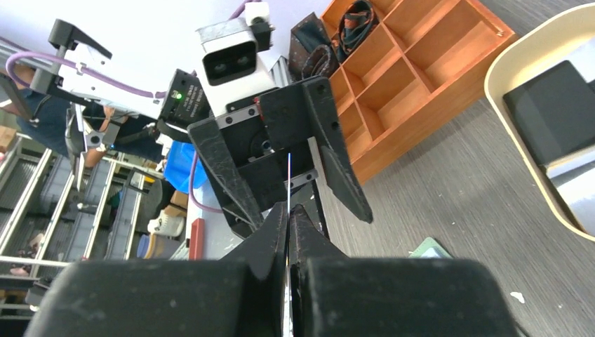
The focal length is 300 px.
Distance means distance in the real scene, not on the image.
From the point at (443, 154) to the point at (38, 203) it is 401.6 centimeters.
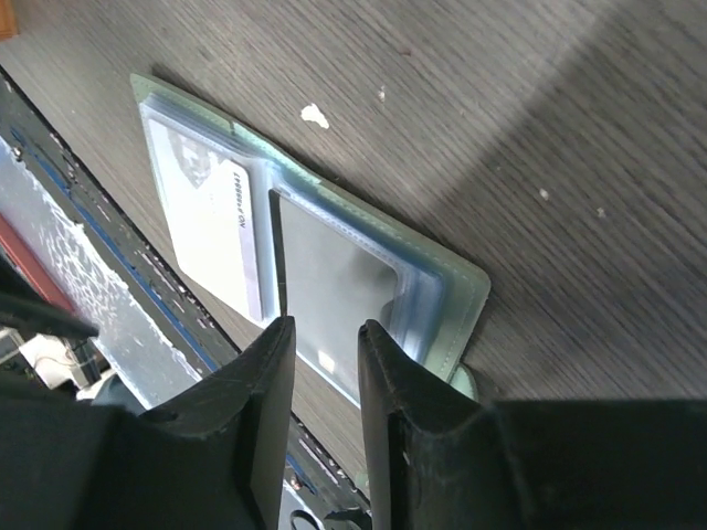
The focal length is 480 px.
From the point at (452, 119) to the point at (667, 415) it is 8.5 centimeters.
